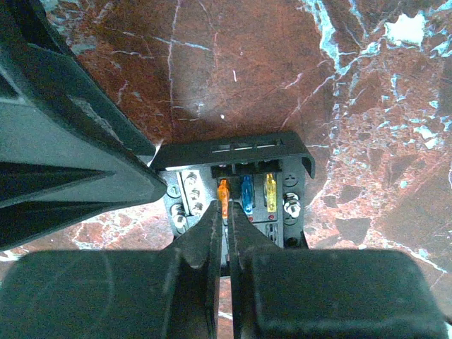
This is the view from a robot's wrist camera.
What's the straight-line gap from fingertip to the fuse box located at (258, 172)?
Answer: About 0.028m.
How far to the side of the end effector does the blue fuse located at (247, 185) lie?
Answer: 0.016m to the right.
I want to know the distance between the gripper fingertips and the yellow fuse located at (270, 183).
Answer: About 0.031m.
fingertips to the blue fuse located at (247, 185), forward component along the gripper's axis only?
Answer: About 0.007m.
